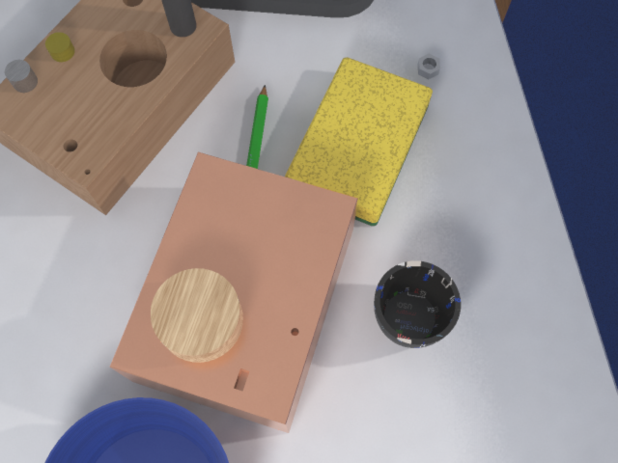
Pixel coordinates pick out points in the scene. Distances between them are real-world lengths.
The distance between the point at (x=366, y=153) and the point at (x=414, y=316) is 0.120 m.
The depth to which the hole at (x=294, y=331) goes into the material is 0.009 m.
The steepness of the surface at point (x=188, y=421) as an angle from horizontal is 74°.
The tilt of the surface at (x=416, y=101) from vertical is 90°.
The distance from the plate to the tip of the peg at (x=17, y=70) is 0.015 m.
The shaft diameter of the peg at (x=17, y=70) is 0.017 m.
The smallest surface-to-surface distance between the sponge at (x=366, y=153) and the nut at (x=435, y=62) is 0.020 m.
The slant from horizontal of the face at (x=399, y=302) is 0°.
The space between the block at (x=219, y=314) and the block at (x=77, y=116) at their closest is 0.049 m.
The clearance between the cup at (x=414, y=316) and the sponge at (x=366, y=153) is 0.045 m.
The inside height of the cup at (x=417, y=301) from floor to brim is 0.039 m.
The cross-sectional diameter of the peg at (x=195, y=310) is 0.052 m.
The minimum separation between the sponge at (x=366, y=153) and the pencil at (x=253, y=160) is 0.022 m.
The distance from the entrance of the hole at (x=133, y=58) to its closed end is 0.039 m.
